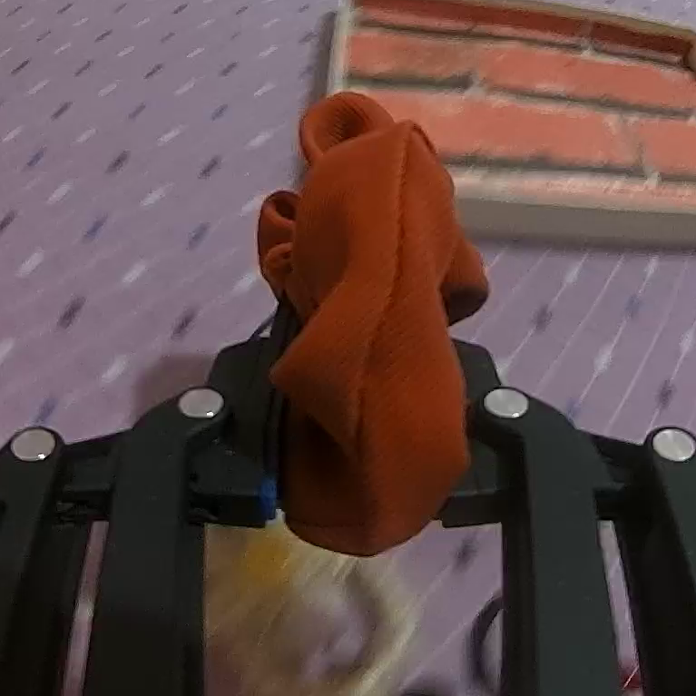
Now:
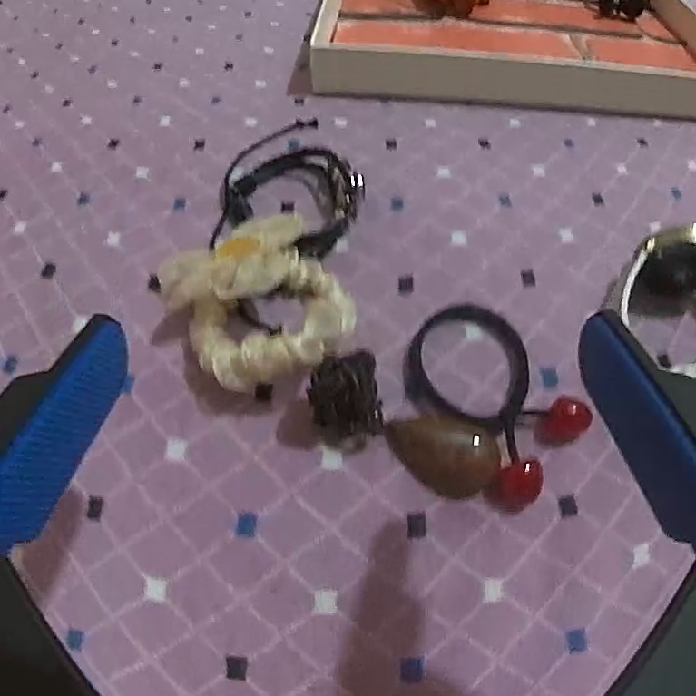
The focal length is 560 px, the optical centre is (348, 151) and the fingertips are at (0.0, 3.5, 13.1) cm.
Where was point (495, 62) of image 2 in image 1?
[562, 198]
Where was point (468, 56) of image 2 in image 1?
[520, 184]
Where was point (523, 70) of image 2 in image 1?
[590, 207]
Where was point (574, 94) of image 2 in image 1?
[636, 233]
